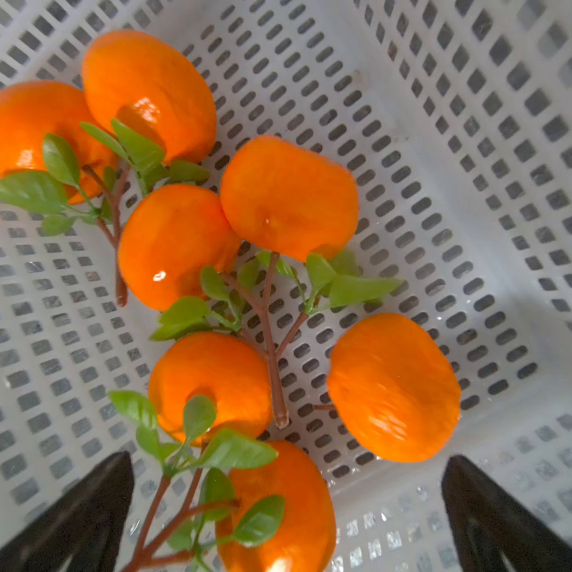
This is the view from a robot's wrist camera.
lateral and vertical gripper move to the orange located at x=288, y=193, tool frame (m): left by 0.003, then up by 0.062
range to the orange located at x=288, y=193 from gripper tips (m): 0.090
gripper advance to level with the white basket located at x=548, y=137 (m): 0.058
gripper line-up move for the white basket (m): right by 0.088, then up by 0.081
